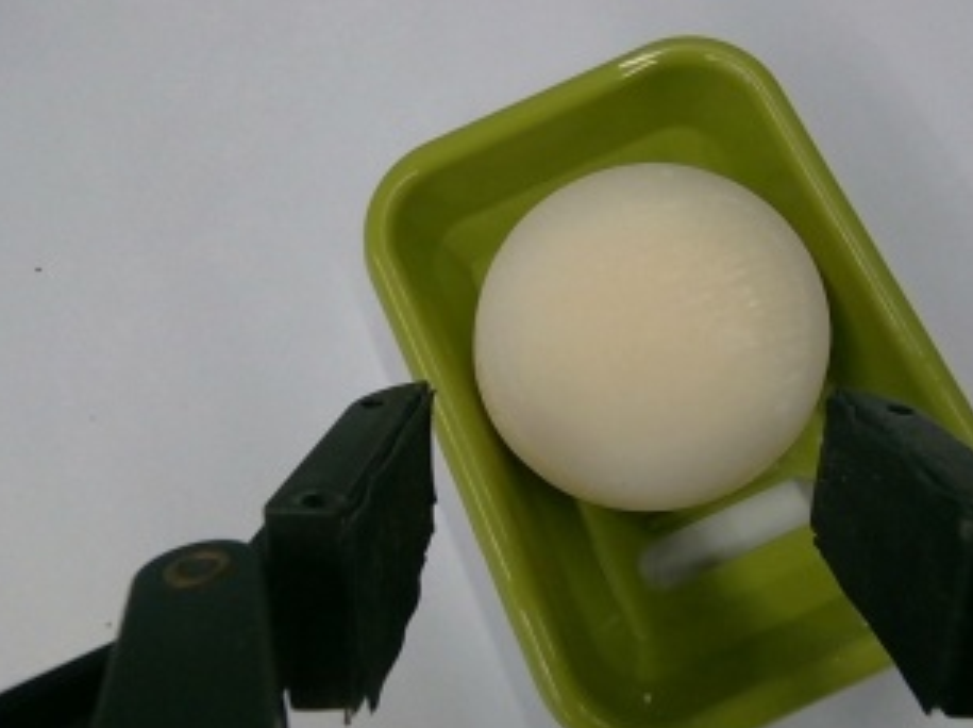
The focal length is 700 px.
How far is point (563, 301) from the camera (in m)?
0.126
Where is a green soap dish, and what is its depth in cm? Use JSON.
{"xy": [441, 237], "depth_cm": 15.8}
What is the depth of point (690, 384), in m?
0.120
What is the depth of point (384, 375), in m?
0.174
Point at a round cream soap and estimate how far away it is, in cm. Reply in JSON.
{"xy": [652, 336], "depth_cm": 12.2}
